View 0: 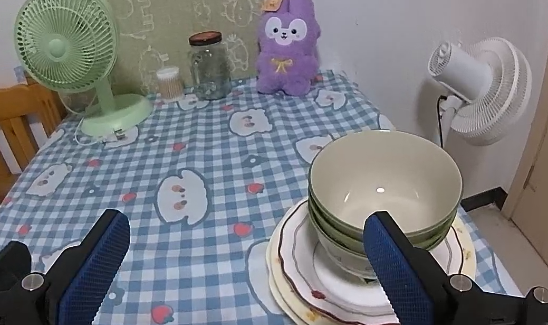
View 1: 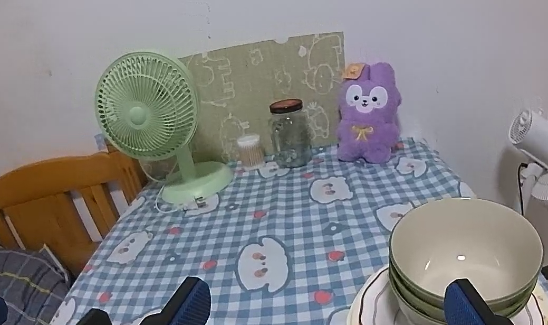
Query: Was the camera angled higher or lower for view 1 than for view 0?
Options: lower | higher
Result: higher
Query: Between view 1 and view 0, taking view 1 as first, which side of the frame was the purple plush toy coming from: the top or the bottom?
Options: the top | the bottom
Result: the bottom
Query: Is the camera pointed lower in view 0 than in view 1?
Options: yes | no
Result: yes
